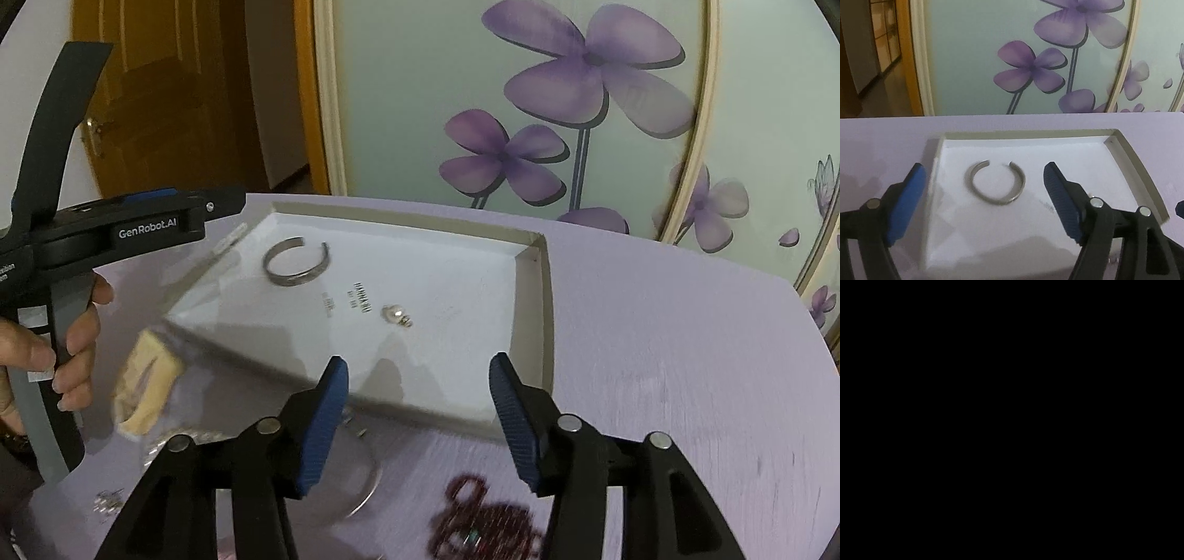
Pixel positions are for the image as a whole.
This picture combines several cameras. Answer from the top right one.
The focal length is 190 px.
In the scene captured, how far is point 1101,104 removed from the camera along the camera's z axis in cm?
81.3

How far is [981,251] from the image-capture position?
16.4cm

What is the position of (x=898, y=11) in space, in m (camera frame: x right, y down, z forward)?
(-0.322, -0.372, 0.371)

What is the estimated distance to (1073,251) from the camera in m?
0.17

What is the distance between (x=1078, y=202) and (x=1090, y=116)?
13.01 inches

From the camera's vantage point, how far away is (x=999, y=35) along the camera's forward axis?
0.53 m

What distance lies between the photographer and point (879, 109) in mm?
1519

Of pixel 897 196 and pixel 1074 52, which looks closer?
pixel 897 196

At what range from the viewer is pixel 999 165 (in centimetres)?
25.0

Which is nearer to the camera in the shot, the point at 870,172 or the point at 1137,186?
the point at 870,172

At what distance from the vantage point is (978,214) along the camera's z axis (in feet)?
0.64

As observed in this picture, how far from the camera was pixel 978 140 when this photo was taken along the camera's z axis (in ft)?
0.86

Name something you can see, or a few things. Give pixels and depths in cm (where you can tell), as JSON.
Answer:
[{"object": "shallow white tray", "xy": [1077, 163], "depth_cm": 26.8}, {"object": "silver open bangle", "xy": [990, 199]}, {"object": "flowered glass panel", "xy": [1046, 11]}]

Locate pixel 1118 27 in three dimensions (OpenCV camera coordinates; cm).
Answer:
(44.9, -42.2, 56.0)

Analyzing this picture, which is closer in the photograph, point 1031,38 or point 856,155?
point 856,155

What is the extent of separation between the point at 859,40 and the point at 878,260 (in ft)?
7.40

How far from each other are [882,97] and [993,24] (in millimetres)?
1841

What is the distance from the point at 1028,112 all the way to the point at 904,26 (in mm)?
567
